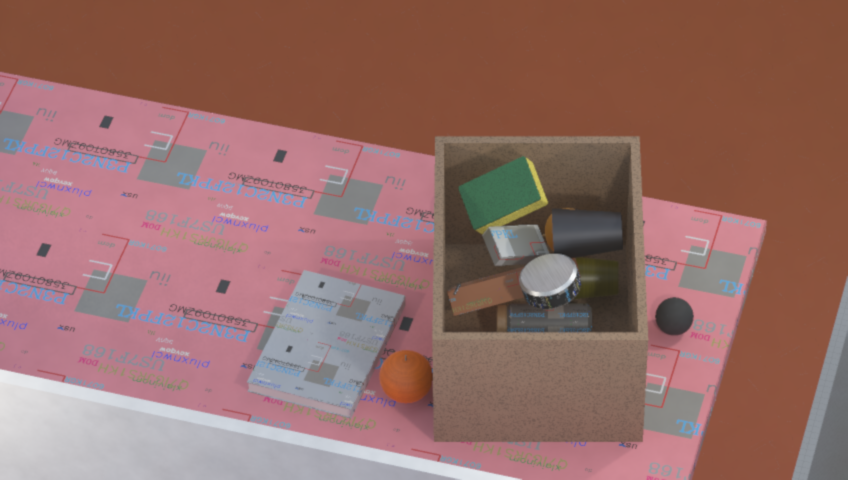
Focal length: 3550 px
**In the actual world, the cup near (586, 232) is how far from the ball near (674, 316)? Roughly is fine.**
0.2 metres

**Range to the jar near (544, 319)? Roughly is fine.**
5.2 metres

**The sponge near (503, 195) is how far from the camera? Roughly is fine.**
5.1 metres

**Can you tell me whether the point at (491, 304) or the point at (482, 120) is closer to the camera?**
the point at (491, 304)

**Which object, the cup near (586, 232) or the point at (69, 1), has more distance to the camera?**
the point at (69, 1)

